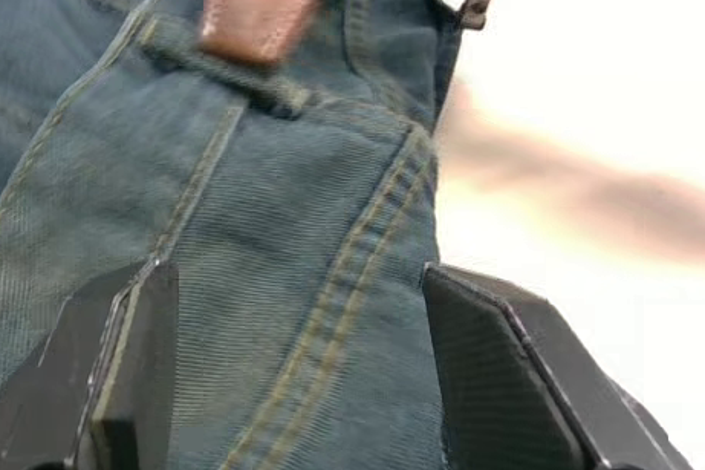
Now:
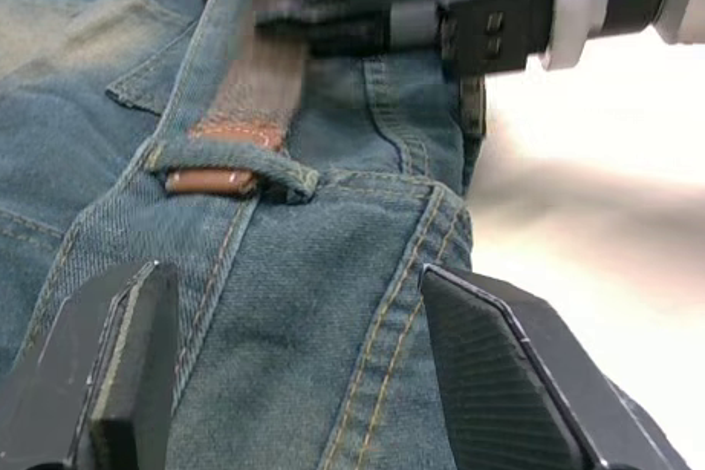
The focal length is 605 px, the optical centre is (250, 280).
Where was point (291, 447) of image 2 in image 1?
[258, 346]
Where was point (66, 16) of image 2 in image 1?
out of view
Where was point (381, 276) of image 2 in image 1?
[358, 199]
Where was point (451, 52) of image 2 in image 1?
moved
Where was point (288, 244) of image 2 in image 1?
[272, 153]
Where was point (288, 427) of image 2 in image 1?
[256, 327]
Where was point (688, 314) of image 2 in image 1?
[616, 278]
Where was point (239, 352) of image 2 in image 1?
[216, 249]
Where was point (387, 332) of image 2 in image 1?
[358, 251]
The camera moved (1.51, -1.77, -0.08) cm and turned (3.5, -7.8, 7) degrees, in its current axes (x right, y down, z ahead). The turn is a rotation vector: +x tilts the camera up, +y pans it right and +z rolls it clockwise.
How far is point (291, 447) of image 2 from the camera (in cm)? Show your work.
Match in image 1: (258, 346)
Lens distortion: small
Corrected for the turn = (258, 346) rotated by (-3.5, 7.8, -7) degrees = (352, 378)
Shift in y = 378 - 447 = -69 px
Pixels from centre = 378 - 280 = 98 px
Depth = (focal length * move down - pixels from centre * move ahead) / shift = (605 * (-1.77) - 98 * (-0.08)) / (-69) = (-1070.85 - (-7.84)) / (-69) = -1063.01 / (-69) = 15.4 cm
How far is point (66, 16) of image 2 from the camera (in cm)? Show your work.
Match in image 1: out of view, so can't triangulate
Depth: about 34.1 cm
